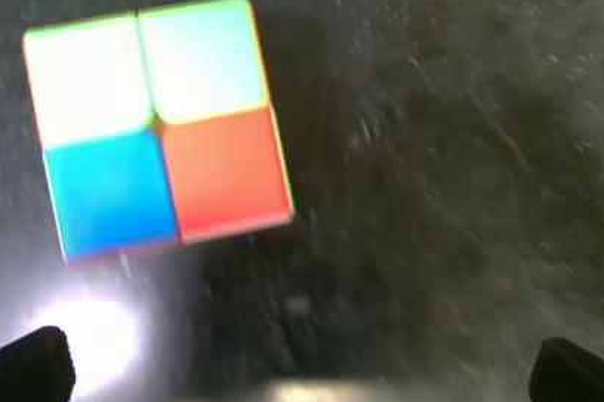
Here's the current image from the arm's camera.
How far left/right must the TCP travel to sit in line with the cube located at [159, 123] in centimeters?
Answer: Left: 3.1 centimetres
how much further does the gripper need to advance to be level with the cube located at [159, 123]
I need it in centimeters.
Answer: Approximately 2.3 centimetres
From the gripper's perspective, how far above or below its aim is the cube located at [159, 123] in centimeters?
Answer: Up: 3.9 centimetres
